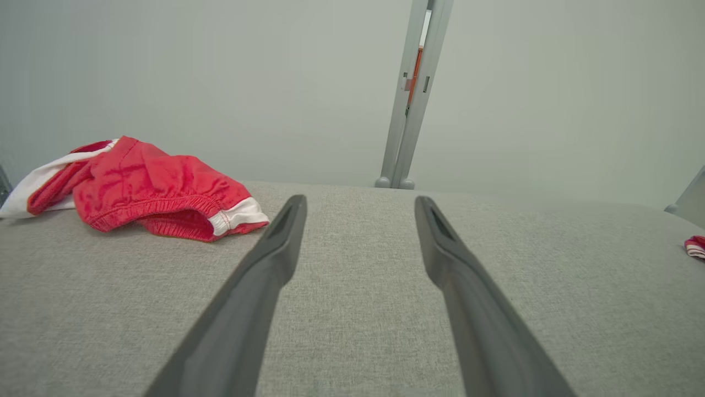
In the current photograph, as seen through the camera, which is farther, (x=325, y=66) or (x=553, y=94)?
(x=553, y=94)

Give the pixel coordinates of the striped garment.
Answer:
(694, 246)

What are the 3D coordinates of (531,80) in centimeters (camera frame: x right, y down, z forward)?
(41.8, -25.4, 61.1)

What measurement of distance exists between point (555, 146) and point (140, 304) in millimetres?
887

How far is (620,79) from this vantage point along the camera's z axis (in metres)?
0.618

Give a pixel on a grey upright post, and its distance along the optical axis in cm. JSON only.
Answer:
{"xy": [410, 94], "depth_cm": 61.4}

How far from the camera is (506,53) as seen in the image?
57.8 cm

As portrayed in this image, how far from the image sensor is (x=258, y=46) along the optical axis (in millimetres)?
541

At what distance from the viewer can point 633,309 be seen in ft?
0.786

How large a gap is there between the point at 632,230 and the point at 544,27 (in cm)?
44.5

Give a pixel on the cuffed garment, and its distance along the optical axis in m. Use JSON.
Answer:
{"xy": [154, 188], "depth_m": 0.259}

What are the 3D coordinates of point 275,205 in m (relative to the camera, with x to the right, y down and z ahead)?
(-0.092, 0.019, 0.324)

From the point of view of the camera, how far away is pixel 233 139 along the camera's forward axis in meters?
0.633

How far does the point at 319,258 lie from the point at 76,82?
27.42 inches

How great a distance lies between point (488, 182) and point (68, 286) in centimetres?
81.9

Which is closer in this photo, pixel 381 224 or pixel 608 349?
pixel 608 349

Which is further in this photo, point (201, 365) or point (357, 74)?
point (357, 74)

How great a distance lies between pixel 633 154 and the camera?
2.386 ft

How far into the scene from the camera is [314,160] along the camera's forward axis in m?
0.674

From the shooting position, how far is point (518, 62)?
59.0 cm
